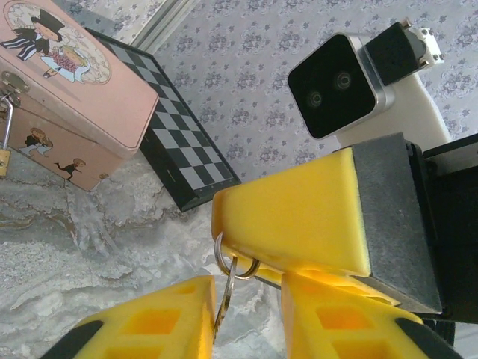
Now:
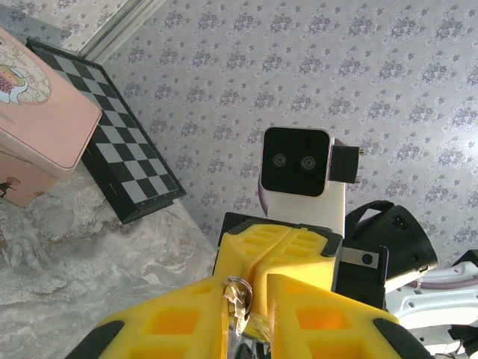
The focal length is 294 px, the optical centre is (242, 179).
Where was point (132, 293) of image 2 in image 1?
hidden
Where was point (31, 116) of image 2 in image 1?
[95, 95]
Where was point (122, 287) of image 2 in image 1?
[185, 276]
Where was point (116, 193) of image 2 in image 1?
[174, 179]
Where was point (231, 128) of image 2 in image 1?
[285, 113]
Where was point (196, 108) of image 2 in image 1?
[247, 95]
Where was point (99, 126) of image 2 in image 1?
[155, 112]
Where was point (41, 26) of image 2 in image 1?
[96, 19]
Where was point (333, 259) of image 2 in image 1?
moved
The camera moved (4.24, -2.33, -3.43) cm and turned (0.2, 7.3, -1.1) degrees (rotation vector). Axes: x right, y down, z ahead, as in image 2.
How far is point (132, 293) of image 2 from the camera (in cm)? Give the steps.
Match in image 1: hidden, so can't triangulate
Estimated depth ≈ 42.2 cm
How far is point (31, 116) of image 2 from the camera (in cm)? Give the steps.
Match in image 1: (95, 95)
Lens distortion: small
Corrected for the turn = (95, 95) rotated by (-0.2, -7.3, 1.1) degrees = (47, 86)
Parallax in y = 86 - 116 = -30 px
Pixels from centre = 86 - 179 = -93 px
Depth = (focal length × move down - pixels from centre × move ahead) / parallax = (294 × (-2.33) - (-93) × (-3.43)) / (-30) = (-685.02 - 318.99) / (-30) = -1004.01 / (-30) = 33.5 cm
